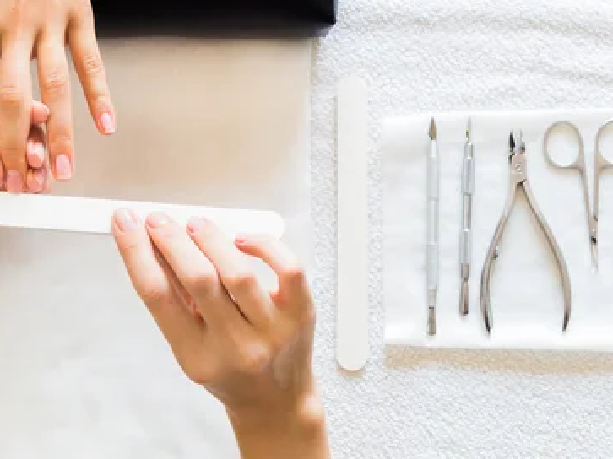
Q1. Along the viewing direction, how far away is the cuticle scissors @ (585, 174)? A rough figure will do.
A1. Approx. 0.95 m.

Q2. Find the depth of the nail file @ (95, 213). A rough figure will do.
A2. Approx. 0.83 m.

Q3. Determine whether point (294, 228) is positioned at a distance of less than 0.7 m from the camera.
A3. No.

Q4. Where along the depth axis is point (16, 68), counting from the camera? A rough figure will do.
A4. Approx. 0.83 m.

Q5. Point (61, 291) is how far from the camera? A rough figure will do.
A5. Approx. 0.95 m.

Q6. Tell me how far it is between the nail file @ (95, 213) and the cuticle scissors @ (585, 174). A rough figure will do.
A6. Approx. 0.31 m.

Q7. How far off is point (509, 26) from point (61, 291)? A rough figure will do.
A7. Approx. 0.32 m.

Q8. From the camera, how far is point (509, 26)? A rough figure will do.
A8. Approx. 0.96 m.

